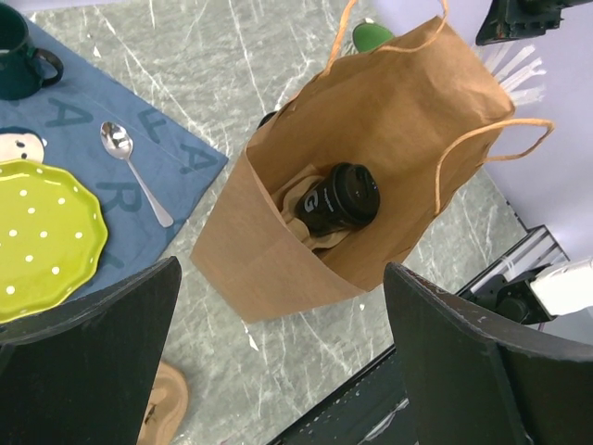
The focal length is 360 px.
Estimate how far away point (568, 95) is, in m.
0.63
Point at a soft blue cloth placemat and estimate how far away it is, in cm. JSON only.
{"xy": [178, 166], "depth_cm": 53.4}
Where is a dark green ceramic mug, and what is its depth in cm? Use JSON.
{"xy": [23, 78], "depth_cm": 46.7}
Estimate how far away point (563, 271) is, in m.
0.46
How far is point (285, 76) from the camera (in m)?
0.67
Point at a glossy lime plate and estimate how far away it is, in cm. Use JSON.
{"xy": [52, 224], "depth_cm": 44.5}
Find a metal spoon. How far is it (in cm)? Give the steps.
Pixel: (118, 143)
Edges: (104, 122), (172, 224)
Size in pixels = √((172 - 104)² + (224 - 122)²) = 123 px
True size ≈ 17.1 cm
Distance = focal length · true size / size in pixels = 360 · 17.1 / 123 = 50.0 cm
